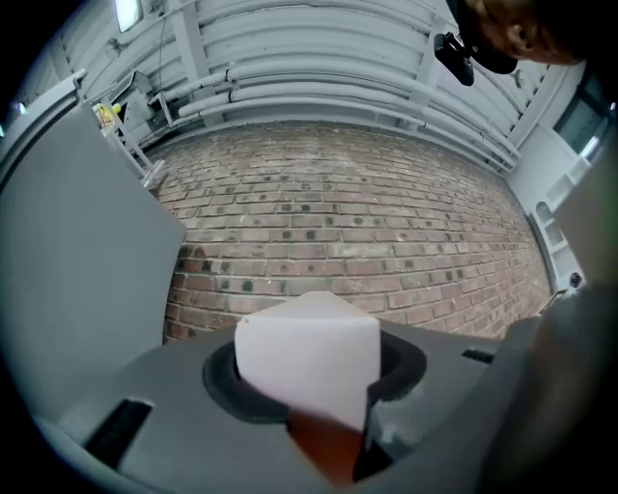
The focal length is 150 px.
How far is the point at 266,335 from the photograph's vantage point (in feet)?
0.233

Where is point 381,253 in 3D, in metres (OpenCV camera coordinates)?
(0.248, 0.030, 0.479)

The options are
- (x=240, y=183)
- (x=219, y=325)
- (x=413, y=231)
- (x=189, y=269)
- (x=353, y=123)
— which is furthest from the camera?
(x=353, y=123)

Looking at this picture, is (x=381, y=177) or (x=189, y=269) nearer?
(x=189, y=269)

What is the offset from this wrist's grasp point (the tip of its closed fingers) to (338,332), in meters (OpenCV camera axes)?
(0.008, -0.004, -0.036)

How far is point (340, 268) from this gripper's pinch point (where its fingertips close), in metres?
0.354

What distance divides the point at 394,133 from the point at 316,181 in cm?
99.0

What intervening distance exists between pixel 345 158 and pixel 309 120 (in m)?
0.608

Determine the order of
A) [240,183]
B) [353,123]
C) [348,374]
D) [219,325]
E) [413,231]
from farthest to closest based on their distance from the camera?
[353,123] > [240,183] > [413,231] > [219,325] > [348,374]

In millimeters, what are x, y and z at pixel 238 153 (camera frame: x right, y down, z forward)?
(-417, -528, 716)

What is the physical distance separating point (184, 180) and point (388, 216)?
1.050 metres

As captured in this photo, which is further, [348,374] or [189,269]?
[189,269]

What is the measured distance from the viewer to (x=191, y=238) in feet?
1.573

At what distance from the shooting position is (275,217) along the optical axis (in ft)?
1.728

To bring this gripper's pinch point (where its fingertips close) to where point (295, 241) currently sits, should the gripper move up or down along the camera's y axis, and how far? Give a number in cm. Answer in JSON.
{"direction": "up", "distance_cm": 6.3}

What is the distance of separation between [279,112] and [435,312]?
1.637m

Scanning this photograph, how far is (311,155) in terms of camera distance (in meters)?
0.704

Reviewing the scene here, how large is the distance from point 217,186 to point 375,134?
1109 mm

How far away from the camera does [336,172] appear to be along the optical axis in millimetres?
650

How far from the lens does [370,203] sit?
57.4 centimetres

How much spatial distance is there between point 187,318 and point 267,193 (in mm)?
551

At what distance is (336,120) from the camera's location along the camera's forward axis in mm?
969

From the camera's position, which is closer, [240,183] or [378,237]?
[378,237]

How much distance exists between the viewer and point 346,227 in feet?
1.700

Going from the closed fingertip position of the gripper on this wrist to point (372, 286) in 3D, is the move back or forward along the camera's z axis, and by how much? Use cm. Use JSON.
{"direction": "forward", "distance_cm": 32.0}

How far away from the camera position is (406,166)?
721 millimetres

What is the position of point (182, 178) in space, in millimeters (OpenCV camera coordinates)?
(-747, -387, 638)
